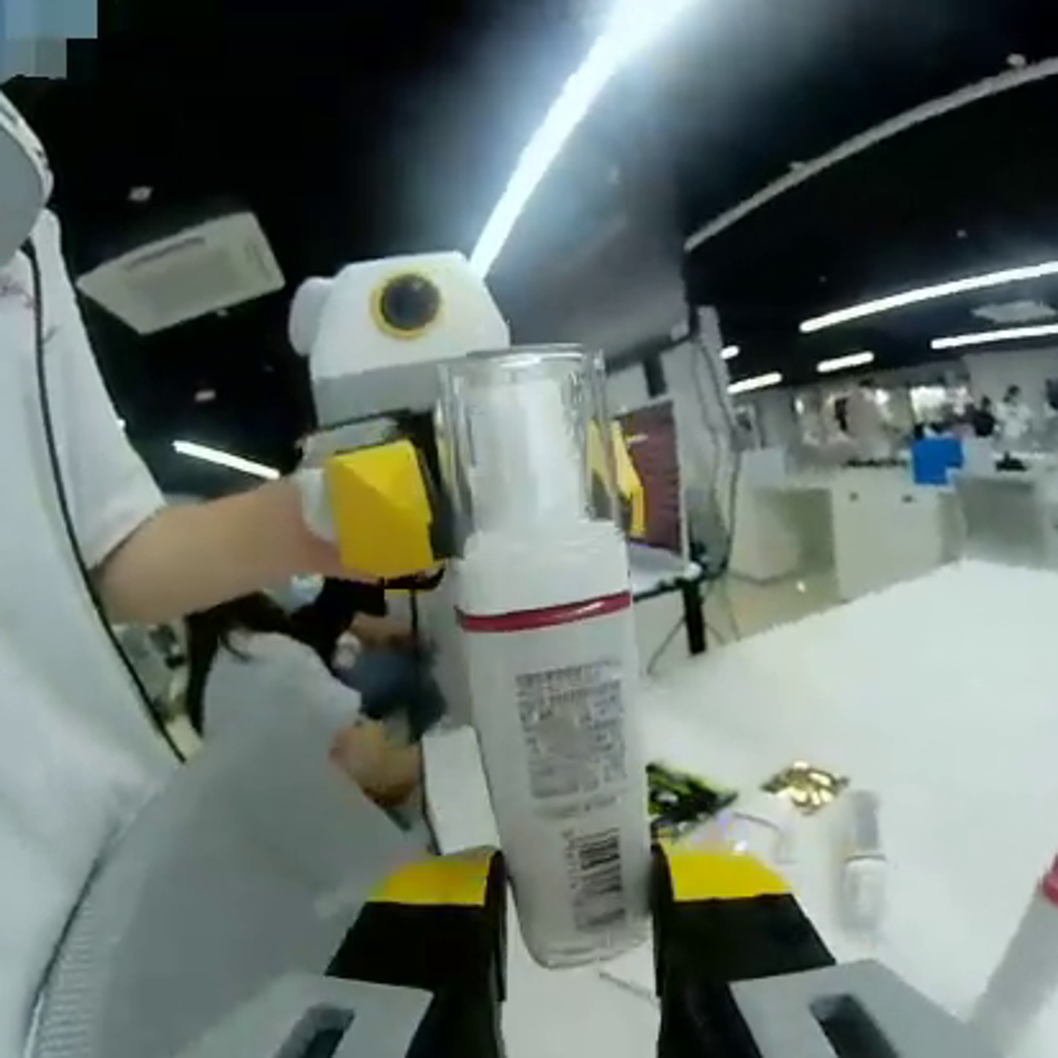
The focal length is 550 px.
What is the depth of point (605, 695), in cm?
8.6
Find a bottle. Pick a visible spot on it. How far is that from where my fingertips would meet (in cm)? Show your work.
Where the fingertips would meet: pixel (625, 833), depth ≈ 12.8 cm
Bottle: pixel (541, 557), depth ≈ 8.0 cm
Ahead = object depth - fingertip depth = 8.0 - 12.8 = -4.8 cm
Right of the fingertips ≈ -1.7 cm
Down from the fingertips ≈ -6.3 cm
Total distance = √(ahead² + right² + down²) = √((-4.8)² + (-1.7)² + (-6.3)²) = 8.1 cm
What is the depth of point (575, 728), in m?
0.09
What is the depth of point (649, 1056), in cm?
22.2
